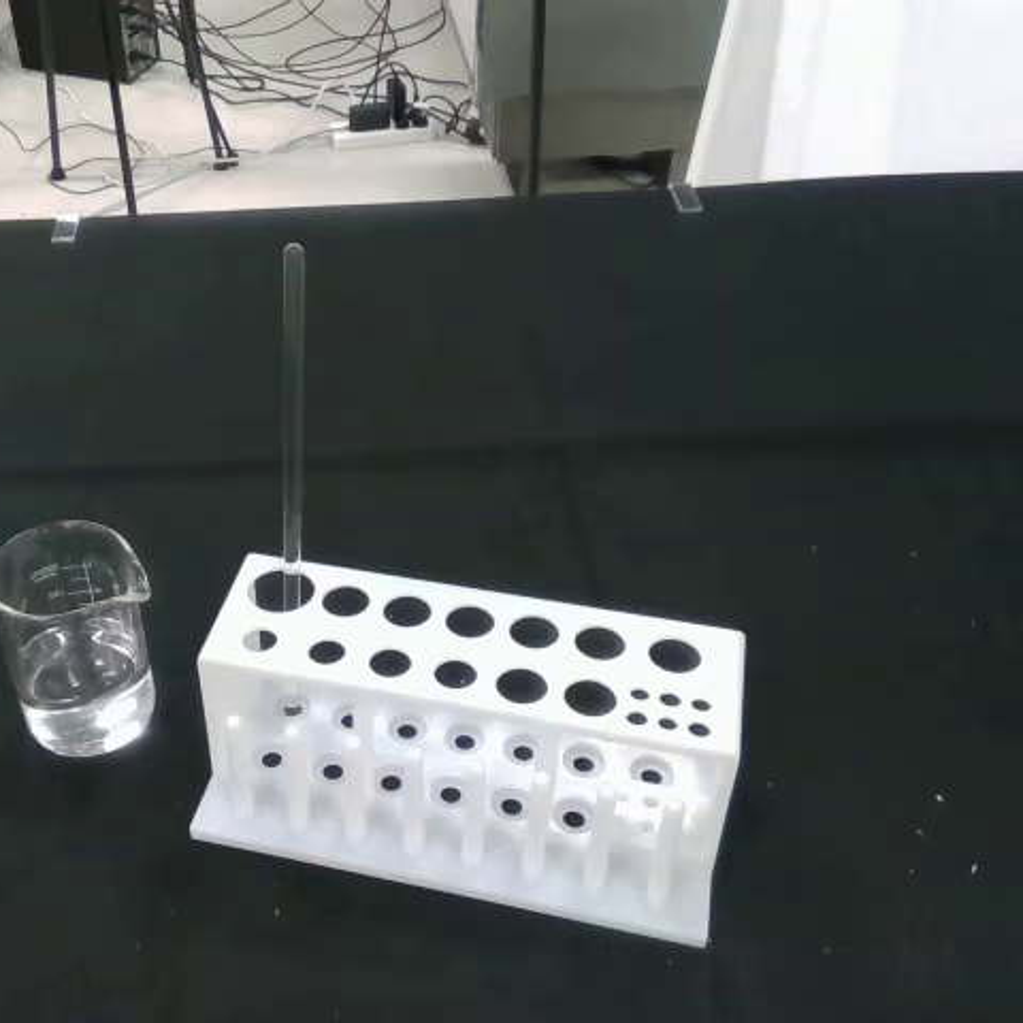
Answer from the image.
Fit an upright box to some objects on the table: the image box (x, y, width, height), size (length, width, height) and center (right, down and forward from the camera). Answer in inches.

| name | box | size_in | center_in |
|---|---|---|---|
| white test tube rack | [192, 554, 552, 392] | [8.9, 3.8, 3.5] | [-0.9, 4.0, 22.9] |

